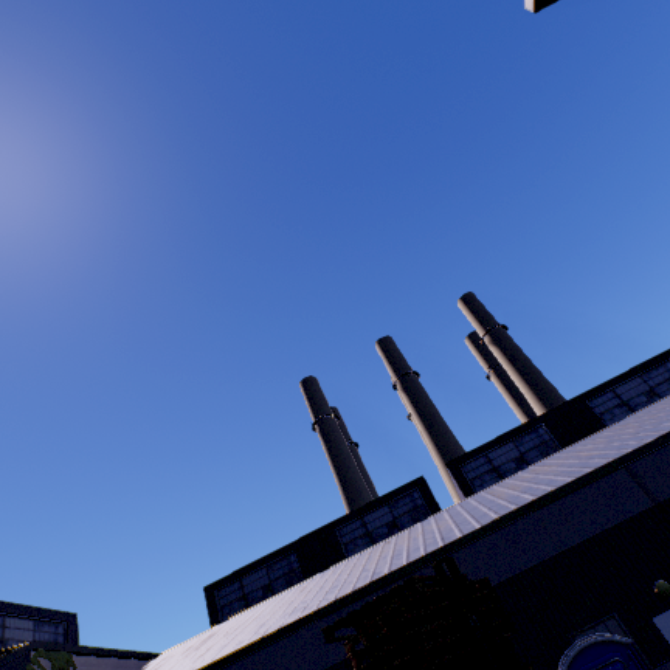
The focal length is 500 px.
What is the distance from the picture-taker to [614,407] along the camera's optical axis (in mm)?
20799

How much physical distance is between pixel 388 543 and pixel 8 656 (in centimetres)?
1079

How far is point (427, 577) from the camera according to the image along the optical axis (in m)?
7.72

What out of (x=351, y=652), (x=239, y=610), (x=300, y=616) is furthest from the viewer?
(x=239, y=610)

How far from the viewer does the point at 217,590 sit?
21.5m

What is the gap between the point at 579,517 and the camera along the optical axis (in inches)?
635

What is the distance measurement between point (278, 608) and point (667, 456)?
13.3 meters

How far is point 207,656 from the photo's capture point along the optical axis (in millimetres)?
12424

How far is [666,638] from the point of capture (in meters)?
13.9

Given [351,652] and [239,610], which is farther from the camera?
[239,610]

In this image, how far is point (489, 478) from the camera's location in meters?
20.7

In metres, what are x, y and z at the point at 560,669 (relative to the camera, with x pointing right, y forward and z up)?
(4.47, 9.81, -6.66)

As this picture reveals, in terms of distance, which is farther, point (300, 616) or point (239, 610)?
point (239, 610)

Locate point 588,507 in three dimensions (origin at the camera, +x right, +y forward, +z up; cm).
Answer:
(824, 1619, -567)

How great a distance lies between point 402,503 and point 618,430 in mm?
9338

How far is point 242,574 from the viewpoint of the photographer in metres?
21.5

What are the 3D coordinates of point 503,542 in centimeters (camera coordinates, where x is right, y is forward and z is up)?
(555, 1638, -688)

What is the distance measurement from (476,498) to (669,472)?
6199 millimetres

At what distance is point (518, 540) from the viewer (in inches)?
641

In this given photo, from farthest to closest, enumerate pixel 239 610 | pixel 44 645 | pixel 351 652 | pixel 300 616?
pixel 239 610, pixel 44 645, pixel 300 616, pixel 351 652

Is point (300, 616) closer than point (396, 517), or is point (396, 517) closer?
point (300, 616)

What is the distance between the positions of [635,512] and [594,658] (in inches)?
293

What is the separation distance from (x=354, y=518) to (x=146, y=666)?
928 centimetres
